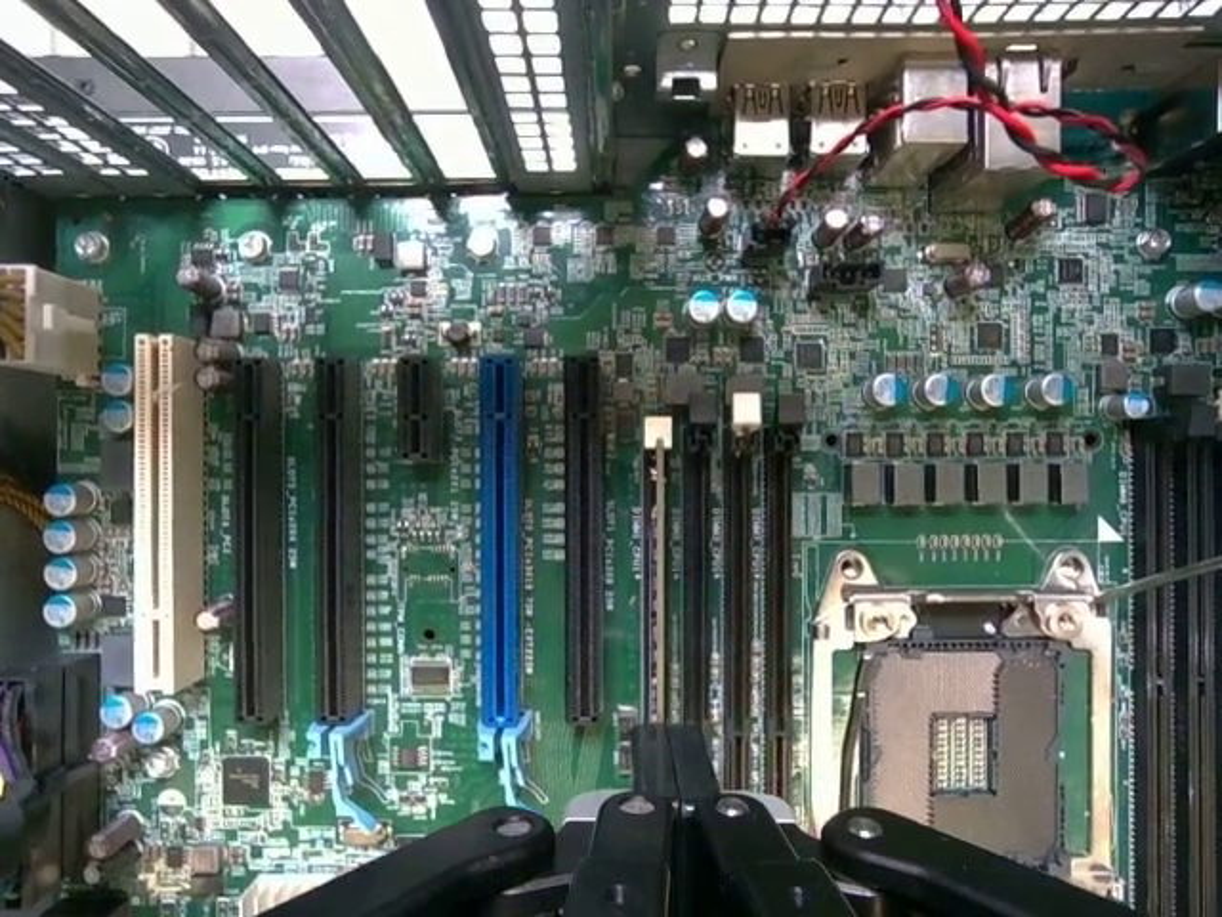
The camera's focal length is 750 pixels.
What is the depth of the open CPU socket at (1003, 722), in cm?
19.4
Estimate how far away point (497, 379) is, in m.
0.183
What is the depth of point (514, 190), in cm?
19.2
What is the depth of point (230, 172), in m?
0.181
